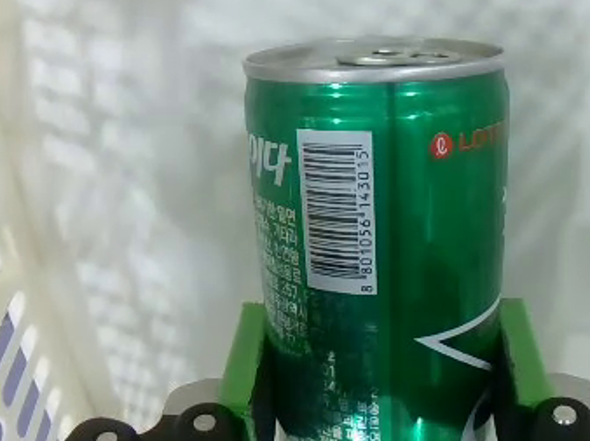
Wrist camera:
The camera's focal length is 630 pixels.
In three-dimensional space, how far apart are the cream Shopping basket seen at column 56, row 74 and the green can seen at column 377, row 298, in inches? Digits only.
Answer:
4.3
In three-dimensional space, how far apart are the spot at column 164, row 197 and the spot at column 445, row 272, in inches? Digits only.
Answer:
3.6
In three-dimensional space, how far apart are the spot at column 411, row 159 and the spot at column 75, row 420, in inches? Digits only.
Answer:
5.9
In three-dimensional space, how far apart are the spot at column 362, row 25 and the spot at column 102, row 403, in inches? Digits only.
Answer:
5.8
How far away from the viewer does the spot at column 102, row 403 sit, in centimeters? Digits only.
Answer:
20.3
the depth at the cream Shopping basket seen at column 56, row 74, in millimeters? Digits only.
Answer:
164
